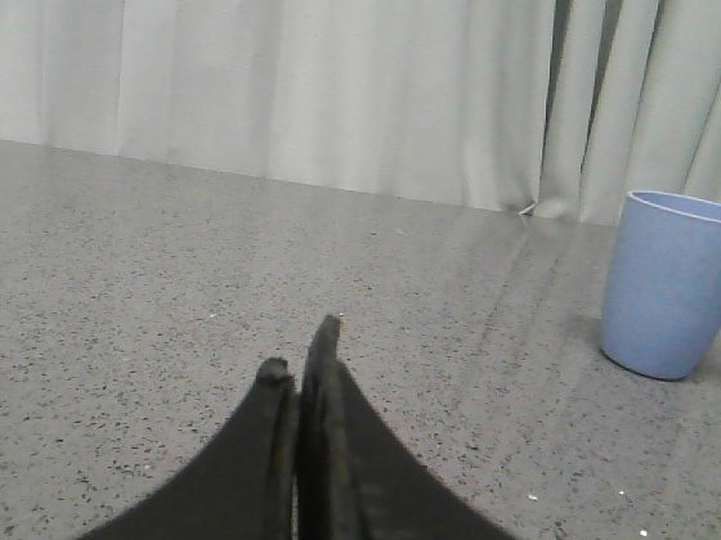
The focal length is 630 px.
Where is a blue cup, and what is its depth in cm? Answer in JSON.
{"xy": [662, 295], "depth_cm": 37.3}
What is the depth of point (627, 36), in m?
0.730
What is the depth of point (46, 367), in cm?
30.9
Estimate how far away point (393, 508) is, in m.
0.069
